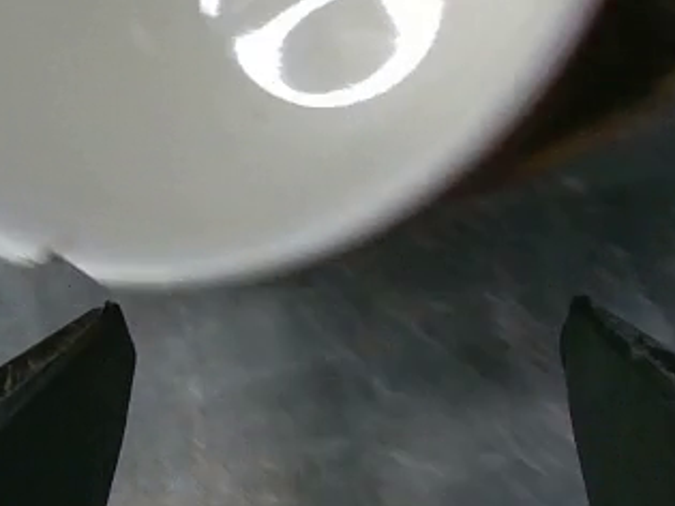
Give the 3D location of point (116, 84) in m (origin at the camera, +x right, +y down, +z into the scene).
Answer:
(-0.030, -0.023, 0.127)

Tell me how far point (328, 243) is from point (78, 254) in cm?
3.1

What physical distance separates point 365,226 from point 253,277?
1.4cm

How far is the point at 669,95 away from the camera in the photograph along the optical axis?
14.5 cm

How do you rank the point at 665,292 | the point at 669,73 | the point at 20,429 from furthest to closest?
1. the point at 665,292
2. the point at 669,73
3. the point at 20,429

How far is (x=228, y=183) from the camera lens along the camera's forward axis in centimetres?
11.5

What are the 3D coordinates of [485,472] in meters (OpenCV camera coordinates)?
(0.028, 0.042, 0.178)

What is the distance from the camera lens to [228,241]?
103 millimetres

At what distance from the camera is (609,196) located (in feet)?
0.568

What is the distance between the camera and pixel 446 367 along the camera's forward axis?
181mm

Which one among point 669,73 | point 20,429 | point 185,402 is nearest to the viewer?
point 20,429

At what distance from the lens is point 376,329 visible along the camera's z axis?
0.606ft

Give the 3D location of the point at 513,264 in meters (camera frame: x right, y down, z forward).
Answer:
(0.034, 0.002, 0.178)

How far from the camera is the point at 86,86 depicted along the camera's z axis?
12.6 centimetres

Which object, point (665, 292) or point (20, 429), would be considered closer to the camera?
point (20, 429)

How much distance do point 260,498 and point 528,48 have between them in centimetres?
12.4

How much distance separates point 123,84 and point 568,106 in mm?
74

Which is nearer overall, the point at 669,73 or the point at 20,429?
the point at 20,429

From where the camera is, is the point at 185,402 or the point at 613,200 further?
the point at 185,402

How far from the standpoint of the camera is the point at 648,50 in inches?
6.04

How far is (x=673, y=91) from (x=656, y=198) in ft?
0.101

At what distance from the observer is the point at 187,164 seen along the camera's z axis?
11.9 cm
